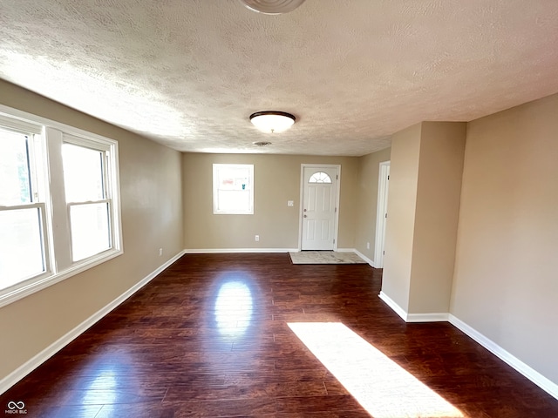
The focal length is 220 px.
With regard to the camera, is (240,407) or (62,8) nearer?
(62,8)

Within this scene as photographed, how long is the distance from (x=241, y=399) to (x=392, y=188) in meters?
2.75

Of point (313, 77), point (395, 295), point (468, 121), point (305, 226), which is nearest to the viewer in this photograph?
point (313, 77)

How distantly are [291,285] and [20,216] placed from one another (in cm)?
306

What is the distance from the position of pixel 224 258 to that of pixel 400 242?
11.2 feet

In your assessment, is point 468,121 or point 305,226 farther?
point 305,226

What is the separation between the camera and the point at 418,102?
6.03 ft

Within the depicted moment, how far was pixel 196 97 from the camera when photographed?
5.98 feet

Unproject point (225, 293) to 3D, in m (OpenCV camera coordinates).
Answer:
(-0.76, 1.21, 3.16)

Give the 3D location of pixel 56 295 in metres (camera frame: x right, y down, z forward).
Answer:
(-2.00, 0.78, 1.99)

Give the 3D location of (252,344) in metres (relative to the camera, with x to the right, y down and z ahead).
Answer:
(-0.26, 1.31, 2.14)

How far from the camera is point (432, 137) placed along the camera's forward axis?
7.82ft

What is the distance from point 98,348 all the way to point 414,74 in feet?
11.0

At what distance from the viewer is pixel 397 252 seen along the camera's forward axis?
9.11 ft

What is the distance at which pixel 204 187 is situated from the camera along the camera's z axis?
4965 mm

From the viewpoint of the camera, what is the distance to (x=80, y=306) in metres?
2.25

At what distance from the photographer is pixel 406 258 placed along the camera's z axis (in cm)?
259

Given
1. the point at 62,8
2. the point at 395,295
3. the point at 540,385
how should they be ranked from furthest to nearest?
the point at 395,295, the point at 540,385, the point at 62,8

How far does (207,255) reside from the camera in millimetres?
4938

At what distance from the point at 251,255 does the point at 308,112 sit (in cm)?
356

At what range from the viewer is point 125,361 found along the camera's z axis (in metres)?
1.90

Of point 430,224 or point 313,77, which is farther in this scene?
point 430,224

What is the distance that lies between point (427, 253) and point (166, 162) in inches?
168
